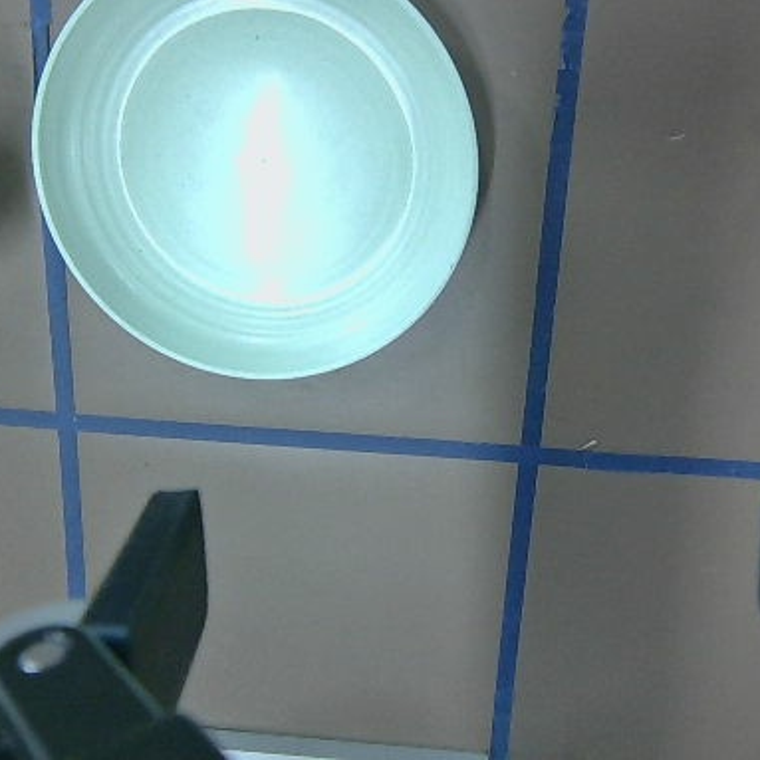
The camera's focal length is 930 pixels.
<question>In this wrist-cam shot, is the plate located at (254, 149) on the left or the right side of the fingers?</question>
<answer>left</answer>
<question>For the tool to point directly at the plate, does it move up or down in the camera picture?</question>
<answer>up</answer>
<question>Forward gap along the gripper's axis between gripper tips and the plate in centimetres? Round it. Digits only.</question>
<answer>28</answer>
